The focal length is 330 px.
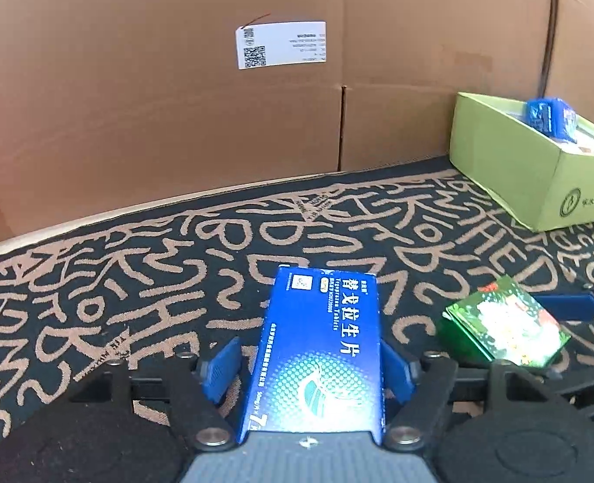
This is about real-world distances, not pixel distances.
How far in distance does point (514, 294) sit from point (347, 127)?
0.227 meters

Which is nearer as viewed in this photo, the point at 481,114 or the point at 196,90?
the point at 196,90

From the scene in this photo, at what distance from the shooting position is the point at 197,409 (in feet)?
0.218

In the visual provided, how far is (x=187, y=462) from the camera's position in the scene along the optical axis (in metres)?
0.050

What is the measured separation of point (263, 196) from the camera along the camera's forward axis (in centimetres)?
29.0

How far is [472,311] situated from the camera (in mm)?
149

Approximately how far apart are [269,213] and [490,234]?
0.187 meters

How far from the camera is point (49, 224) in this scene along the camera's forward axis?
268 millimetres

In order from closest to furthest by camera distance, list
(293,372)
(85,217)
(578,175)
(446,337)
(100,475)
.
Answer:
1. (100,475)
2. (293,372)
3. (446,337)
4. (578,175)
5. (85,217)

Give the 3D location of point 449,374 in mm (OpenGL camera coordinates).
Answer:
(45, -39, -83)

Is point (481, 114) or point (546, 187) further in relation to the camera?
point (481, 114)

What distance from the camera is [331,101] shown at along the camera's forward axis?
29.2 cm

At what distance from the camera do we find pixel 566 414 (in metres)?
0.048

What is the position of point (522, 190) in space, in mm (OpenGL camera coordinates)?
(211, 52, -248)

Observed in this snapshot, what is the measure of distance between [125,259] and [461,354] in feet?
0.750

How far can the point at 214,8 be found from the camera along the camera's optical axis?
211mm

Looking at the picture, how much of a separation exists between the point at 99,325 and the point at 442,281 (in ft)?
0.722

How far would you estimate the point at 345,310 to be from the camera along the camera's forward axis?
0.483 feet

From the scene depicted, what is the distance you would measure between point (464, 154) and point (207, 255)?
297mm

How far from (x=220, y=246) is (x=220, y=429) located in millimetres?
176

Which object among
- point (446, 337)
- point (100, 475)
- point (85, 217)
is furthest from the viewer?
point (85, 217)

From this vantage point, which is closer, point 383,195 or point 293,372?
point 293,372

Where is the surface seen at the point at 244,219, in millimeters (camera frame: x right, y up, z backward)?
(-41, 18, -254)
